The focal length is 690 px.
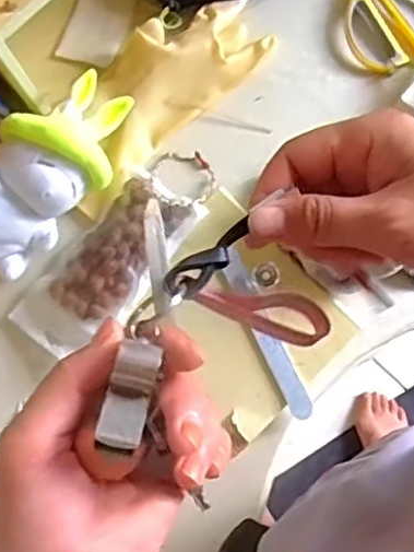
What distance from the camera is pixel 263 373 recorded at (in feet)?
2.091

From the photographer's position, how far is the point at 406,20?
0.726m

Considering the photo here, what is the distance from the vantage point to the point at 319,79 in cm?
71.9

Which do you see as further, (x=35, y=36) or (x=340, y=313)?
(x=35, y=36)

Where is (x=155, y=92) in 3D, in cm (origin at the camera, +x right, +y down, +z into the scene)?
(-5.2, -18.7, 71.1)

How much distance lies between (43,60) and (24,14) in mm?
161

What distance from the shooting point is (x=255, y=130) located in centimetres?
70.7

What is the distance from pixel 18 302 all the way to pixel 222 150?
0.253 metres

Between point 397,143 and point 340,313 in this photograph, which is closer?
point 397,143

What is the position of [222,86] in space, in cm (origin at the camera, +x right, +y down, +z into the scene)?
(1.6, -19.6, 72.0)

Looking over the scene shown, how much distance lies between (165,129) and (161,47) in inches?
3.21

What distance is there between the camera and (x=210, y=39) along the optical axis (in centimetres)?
71.2

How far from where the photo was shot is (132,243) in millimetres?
661

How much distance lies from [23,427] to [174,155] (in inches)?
19.21

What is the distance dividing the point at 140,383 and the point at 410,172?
0.426 feet

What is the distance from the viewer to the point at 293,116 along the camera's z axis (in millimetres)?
706

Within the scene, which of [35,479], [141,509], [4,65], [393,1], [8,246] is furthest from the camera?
[393,1]

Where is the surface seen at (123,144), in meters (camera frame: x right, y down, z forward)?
(-0.083, -0.132, 0.706)

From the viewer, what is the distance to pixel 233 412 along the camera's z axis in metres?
0.639

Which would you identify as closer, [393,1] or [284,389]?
[284,389]

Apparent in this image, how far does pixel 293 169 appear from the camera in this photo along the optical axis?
0.289 meters

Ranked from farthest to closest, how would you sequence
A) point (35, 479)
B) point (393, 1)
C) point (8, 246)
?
point (393, 1), point (8, 246), point (35, 479)

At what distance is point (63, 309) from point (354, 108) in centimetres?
35.6
